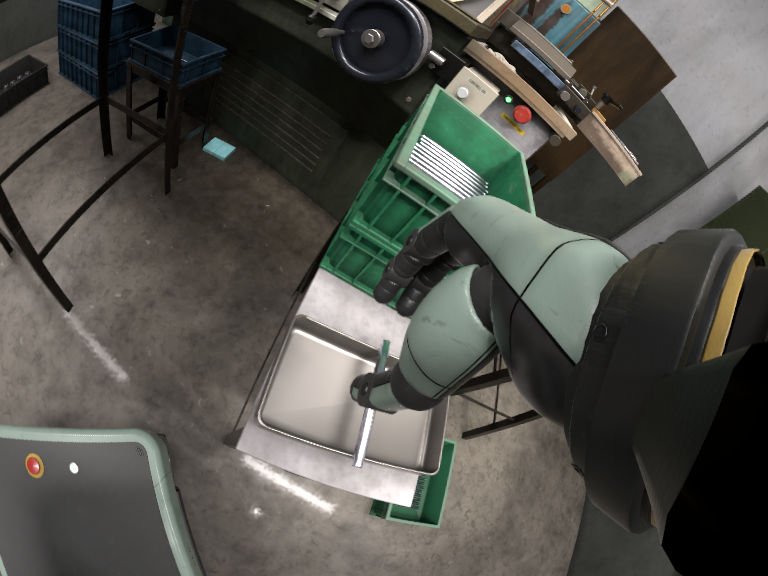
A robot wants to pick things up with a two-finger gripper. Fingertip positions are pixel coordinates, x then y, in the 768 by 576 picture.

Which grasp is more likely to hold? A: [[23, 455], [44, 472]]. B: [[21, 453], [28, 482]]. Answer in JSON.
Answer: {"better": "A", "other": "misses"}

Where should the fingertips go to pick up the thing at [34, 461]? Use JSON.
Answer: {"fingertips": [[27, 445], [42, 485]]}

